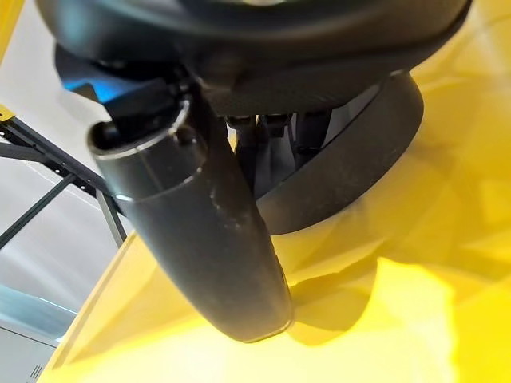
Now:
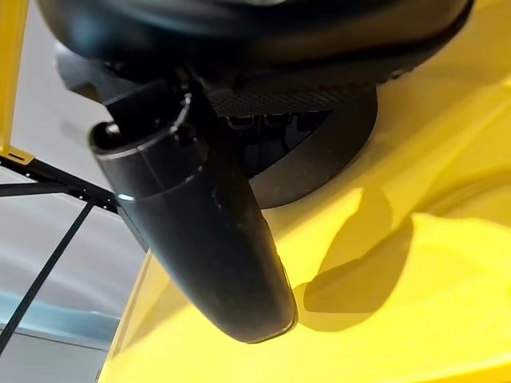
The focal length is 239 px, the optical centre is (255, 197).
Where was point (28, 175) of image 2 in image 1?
[2, 134]
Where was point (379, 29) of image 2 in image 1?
on the gripper
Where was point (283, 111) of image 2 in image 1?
on the gripper
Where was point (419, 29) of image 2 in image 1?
on the gripper
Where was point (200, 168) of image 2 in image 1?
on the gripper
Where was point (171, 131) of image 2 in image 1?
on the gripper
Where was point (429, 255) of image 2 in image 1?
out of view
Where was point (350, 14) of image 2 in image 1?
on the gripper
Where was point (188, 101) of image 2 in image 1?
on the gripper
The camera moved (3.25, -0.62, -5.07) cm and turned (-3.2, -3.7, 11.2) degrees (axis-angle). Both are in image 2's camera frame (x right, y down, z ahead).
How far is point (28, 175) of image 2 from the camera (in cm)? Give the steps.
Same point in image 1: (2, 134)
Lens distortion: small
With the camera's turn undone = (2, 134) rotated by (3.2, 3.7, -11.2) degrees = (22, 171)
Shift in x = 22 - 28 = -6 px, too small to triangulate
Depth ≈ 56.5 cm
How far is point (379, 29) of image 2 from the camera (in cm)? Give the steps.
Same point in image 1: it moves with the camera, so can't triangulate
Depth ≈ 4.4 cm
